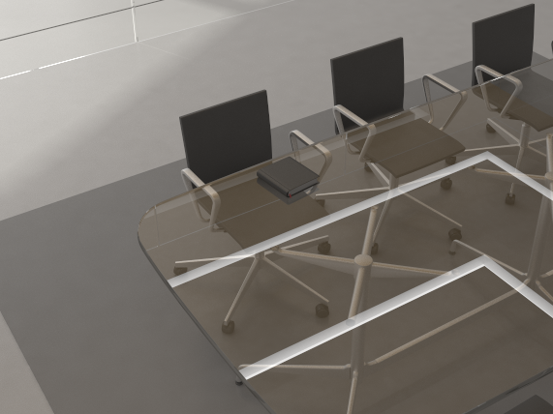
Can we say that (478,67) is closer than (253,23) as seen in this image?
Yes

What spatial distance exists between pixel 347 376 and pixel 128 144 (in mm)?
2720

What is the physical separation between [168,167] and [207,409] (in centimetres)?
169

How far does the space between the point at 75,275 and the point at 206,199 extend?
1066mm

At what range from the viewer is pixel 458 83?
5.39 m

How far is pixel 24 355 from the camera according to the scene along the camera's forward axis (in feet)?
11.6

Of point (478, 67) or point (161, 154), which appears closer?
point (478, 67)

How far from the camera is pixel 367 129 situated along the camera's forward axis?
11.7 feet

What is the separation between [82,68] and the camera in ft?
18.4

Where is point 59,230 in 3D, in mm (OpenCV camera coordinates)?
(-1067, 116, 4205)

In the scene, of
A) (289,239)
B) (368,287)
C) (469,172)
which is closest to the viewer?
(368,287)

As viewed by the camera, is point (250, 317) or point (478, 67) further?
point (478, 67)

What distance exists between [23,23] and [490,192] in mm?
3452

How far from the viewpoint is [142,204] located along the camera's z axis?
4377 millimetres

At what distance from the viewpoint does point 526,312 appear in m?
2.69

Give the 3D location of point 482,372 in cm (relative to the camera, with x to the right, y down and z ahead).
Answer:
(59, 47, 250)

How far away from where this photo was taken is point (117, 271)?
13.0 ft

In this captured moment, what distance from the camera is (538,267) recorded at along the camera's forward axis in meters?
2.86

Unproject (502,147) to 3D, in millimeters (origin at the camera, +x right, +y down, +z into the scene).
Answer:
(900, -239, 3453)

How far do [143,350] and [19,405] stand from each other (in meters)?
0.53

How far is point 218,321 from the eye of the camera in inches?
105

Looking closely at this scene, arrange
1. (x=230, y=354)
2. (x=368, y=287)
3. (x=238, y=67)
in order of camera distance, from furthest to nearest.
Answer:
(x=238, y=67) → (x=368, y=287) → (x=230, y=354)

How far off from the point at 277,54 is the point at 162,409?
306 cm
